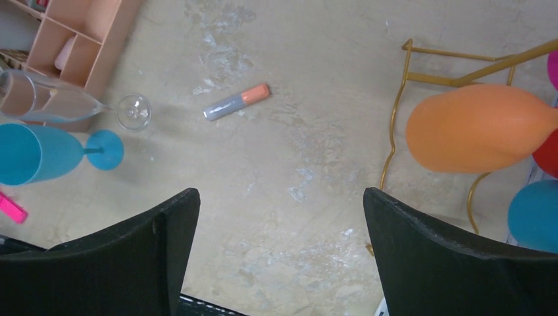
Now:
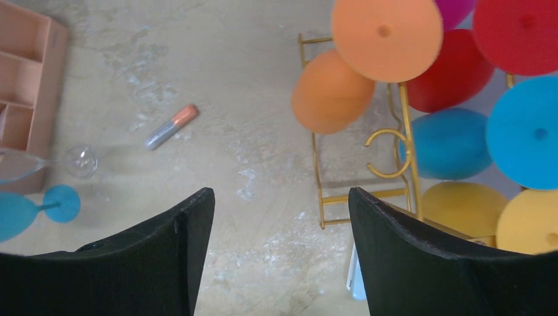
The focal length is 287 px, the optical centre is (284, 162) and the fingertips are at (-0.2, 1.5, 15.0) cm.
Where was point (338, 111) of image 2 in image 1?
[482, 161]
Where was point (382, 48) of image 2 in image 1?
out of view
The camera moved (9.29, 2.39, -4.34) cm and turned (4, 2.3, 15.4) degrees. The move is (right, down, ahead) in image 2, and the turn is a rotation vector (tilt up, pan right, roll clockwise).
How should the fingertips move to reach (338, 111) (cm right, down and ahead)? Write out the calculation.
Match in image 1: (482, 161)
Lens distortion: small
Corrected for the turn = (482, 161) rotated by (-4, -2.3, -15.4) degrees = (460, 131)
Shift in x = 460 - 338 = 122 px
Pixels from centre = 460 - 284 = 176 px
Depth = (focal length · move right - pixels from centre · move ahead) / shift = (287 · 9.29 - 176 · (-4.34)) / 122 = (2666.23 - (-763.84)) / 122 = 3430.07 / 122 = 28.1 cm
Right of the camera = (x - centre x) · depth / focal length = (338 - 284) · 28.1 / 287 = 5.3 cm
Down from the camera = (y - centre y) · depth / focal length = (111 - 162) · 28.1 / 287 = -5.0 cm
From the fingertips = (right, down, depth) - fingertips = (5.3, -5.0, 28.1) - (-0.2, 1.5, 15.0) = (5.5, -6.5, 13.1) cm
Between the fingers? no
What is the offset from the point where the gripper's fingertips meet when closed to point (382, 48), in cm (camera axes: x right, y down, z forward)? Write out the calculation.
Match in image 1: out of view, so can't triangulate
Depth by eye ≈ 18.4 cm
Right of the camera = (x - centre x) · depth / focal length = (382 - 284) · 18.4 / 287 = 6.3 cm
Down from the camera = (y - centre y) · depth / focal length = (48 - 162) · 18.4 / 287 = -7.3 cm
From the fingertips = (right, down, depth) - fingertips = (6.3, -7.3, 18.4) - (-0.2, 1.5, 15.0) = (6.5, -8.8, 3.4) cm
Between the fingers? no
